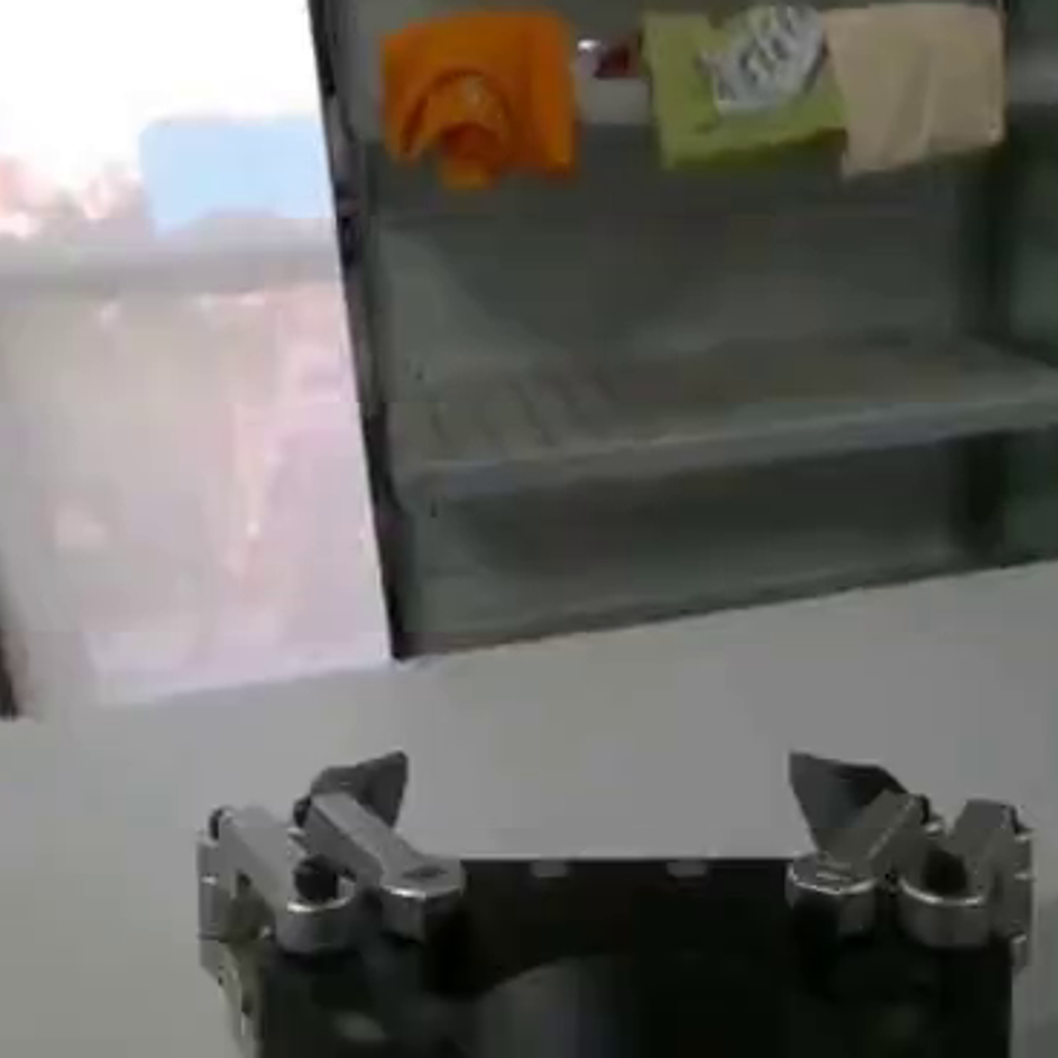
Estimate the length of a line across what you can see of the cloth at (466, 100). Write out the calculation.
True size ≈ 17.7 cm
Endpoints: (386, 100), (573, 100)
Size in the image = 573 - 386 = 187 px
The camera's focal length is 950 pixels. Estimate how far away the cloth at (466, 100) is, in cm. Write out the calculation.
Depth = focal length · true size / size in the image = 950 · 17.7 / 187 = 89.9 cm
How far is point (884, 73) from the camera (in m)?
0.956
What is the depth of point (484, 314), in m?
1.335
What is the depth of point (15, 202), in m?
1.388
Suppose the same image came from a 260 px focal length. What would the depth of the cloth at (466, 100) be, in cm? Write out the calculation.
Depth = focal length · true size / size in the image = 260 · 17.7 / 187 = 24.6 cm
